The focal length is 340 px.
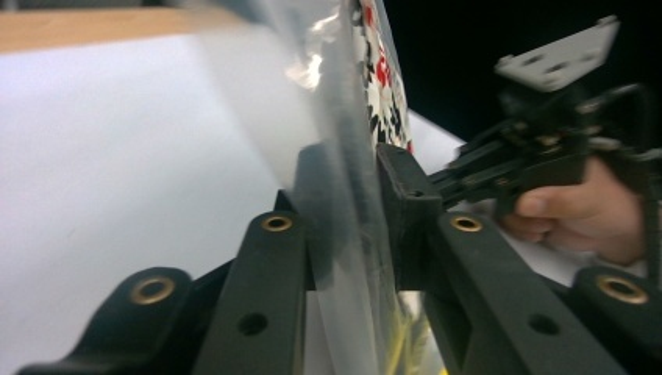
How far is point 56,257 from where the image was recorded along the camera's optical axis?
150 mm

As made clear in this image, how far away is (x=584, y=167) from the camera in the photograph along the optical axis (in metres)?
0.226

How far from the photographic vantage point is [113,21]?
13.79 inches

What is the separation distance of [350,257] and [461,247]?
3.2 cm

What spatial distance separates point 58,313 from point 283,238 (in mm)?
122

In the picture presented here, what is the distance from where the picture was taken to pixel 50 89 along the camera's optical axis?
227 mm

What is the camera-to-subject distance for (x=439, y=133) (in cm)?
43.6

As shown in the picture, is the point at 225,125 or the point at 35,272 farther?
the point at 225,125

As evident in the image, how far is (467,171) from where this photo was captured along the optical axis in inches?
10.46

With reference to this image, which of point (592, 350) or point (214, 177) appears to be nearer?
point (592, 350)

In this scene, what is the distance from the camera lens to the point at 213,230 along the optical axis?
0.195 m

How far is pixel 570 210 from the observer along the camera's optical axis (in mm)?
234

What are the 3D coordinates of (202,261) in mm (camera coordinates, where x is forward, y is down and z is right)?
(177, 39, -68)

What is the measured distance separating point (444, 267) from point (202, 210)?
6.51 inches

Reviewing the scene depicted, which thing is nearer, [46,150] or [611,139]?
[46,150]

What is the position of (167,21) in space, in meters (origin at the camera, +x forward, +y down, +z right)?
(0.402, -0.199, -0.195)

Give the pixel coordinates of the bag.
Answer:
(344, 157)

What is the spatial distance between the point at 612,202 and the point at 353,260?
0.788 ft
